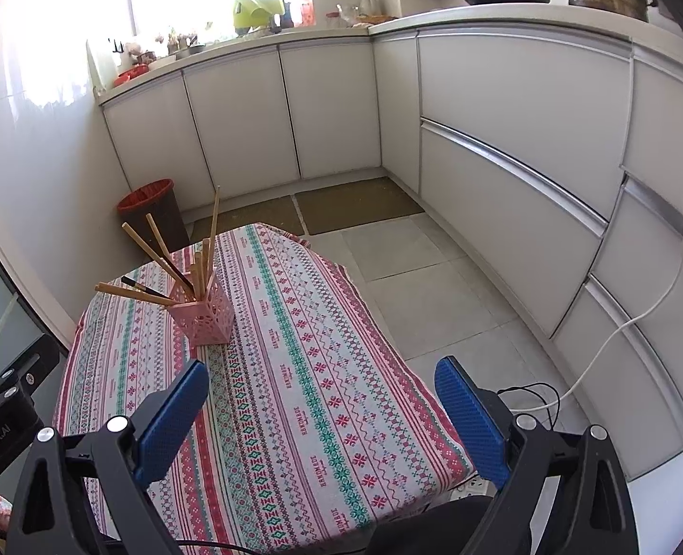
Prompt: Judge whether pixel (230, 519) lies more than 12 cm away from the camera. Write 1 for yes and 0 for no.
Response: 1

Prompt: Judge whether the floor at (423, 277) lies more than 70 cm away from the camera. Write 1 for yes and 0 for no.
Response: 1

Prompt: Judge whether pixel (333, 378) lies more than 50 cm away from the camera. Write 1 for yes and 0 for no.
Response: 0

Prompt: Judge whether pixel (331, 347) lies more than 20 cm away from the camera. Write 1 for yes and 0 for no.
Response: 1

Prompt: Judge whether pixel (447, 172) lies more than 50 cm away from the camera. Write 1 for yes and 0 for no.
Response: 1

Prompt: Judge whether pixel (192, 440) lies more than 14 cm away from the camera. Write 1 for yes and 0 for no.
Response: 1

